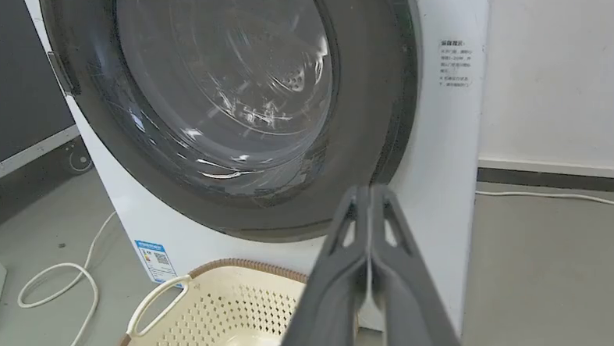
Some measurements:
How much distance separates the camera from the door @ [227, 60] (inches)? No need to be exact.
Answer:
20 in
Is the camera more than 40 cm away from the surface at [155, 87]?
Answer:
Yes
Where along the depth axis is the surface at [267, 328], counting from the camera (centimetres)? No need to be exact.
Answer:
68 cm
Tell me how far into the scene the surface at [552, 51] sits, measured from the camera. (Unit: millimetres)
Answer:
760 mm
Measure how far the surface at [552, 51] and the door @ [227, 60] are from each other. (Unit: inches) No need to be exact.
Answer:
27 in
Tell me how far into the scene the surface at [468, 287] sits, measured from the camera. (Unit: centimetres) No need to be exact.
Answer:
70 cm
